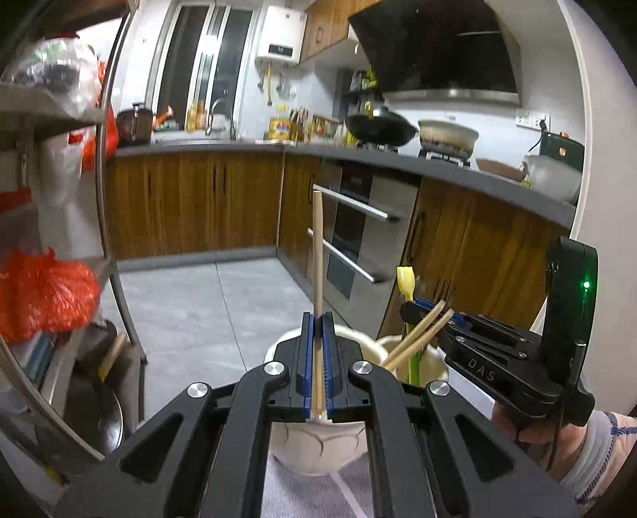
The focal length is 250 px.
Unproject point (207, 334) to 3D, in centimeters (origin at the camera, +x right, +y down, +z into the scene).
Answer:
(-47.8, 32.3, 97.6)

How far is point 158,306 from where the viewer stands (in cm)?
106.1

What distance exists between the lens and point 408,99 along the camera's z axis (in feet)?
3.688

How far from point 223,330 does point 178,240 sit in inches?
27.74

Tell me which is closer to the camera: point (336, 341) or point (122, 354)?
point (336, 341)

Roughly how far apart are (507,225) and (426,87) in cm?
101.7

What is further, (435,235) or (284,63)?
(284,63)

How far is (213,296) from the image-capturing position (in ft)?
4.053

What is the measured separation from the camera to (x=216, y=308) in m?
1.155

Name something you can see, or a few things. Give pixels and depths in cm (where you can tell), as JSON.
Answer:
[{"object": "grey cloth", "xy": [302, 494]}, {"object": "cream ceramic jar", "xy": [318, 446], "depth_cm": 11.6}, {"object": "wooden chopstick", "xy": [317, 255]}, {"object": "oven", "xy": [350, 238], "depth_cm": 91.5}]

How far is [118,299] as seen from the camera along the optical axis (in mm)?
599

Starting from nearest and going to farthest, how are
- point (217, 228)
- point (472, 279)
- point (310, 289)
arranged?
point (472, 279)
point (310, 289)
point (217, 228)

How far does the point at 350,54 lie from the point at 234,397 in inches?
72.11

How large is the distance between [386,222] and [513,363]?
67.3cm

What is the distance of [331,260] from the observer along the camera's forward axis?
106.9 centimetres

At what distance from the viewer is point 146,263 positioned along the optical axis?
4.261 ft

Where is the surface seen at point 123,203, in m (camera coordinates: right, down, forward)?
(-1.126, -0.341, 1.080)

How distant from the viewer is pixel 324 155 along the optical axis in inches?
38.73
